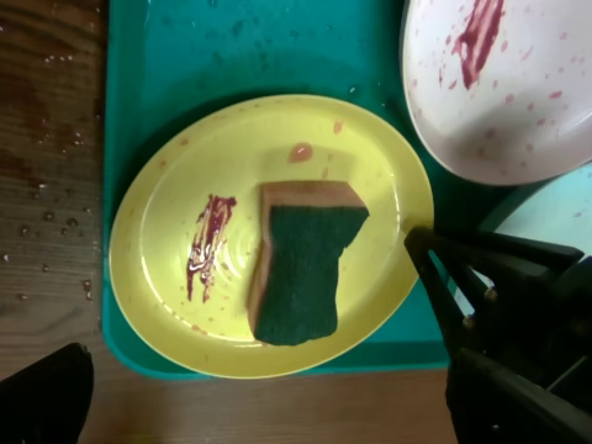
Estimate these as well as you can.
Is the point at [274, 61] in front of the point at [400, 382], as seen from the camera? yes
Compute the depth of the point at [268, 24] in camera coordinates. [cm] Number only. 18.5
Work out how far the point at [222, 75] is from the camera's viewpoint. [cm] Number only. 19.0
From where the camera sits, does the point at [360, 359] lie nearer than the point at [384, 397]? yes
